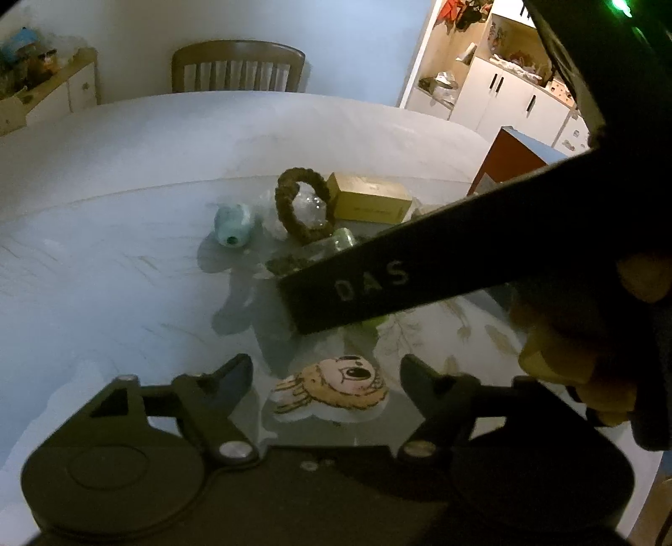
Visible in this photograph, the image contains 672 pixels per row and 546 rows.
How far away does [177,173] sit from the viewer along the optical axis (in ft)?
0.878

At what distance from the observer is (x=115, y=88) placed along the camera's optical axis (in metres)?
0.743

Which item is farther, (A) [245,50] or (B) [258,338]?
(A) [245,50]

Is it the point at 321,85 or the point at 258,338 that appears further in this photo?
the point at 321,85

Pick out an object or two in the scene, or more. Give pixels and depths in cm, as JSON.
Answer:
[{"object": "cartoon sticker", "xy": [332, 388], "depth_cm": 13.5}, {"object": "table", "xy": [126, 252], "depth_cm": 19.6}]

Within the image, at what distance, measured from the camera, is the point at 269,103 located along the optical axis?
0.429m

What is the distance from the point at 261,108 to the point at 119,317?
379 millimetres

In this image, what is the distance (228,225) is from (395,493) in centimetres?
19.8

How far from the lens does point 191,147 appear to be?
11.97 inches

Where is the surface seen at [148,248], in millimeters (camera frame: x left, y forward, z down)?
(136, 203, -29)

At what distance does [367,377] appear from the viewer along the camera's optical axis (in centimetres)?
14.2

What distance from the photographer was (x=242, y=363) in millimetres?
122

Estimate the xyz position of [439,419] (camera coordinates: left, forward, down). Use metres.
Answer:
(-0.028, 0.071, 0.034)

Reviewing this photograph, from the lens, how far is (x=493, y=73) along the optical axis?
1756mm

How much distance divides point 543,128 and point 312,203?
87.03 inches

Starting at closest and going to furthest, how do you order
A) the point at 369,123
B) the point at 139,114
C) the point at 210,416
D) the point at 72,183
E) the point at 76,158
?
1. the point at 210,416
2. the point at 72,183
3. the point at 76,158
4. the point at 139,114
5. the point at 369,123

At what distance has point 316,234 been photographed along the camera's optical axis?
0.731ft

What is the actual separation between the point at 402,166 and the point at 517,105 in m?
2.141
